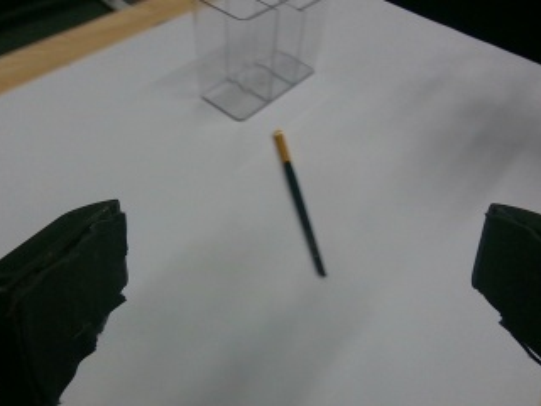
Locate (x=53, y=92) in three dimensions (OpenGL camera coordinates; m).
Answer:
(-0.220, 0.112, -0.367)

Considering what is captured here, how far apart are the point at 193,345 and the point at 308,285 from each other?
0.088 metres

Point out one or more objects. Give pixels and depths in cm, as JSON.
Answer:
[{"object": "pencil", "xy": [300, 202], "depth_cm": 30.4}, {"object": "organizer", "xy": [254, 49], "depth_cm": 31.0}]

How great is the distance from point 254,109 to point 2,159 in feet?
0.750

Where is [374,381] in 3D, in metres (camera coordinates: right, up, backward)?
(0.064, -0.110, -0.226)

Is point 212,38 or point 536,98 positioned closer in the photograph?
point 212,38

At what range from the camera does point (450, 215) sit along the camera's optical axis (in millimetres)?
309

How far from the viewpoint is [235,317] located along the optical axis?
244 mm

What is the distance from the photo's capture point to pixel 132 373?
21.8cm

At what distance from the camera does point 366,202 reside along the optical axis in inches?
12.25

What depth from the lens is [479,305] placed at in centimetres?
26.2

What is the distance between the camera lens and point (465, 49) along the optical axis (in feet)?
1.550

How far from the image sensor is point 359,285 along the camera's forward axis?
265 millimetres

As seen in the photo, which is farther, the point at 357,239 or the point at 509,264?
the point at 357,239

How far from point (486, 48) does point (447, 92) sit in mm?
129

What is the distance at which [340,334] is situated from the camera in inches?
9.54

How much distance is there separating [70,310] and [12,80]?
1.444 feet

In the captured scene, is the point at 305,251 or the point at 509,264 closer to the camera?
the point at 509,264
